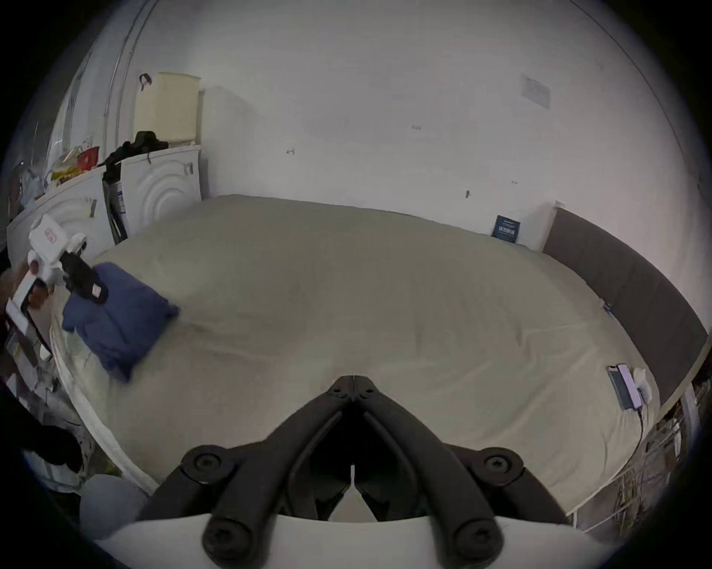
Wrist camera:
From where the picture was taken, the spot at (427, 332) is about 0.325 meters away.
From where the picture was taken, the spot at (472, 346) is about 0.305 meters away.
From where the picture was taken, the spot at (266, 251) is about 0.485 meters away.
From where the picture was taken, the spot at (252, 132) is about 0.902 meters away.
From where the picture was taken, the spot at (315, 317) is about 0.323 meters away.
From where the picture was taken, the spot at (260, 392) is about 0.208 meters away.
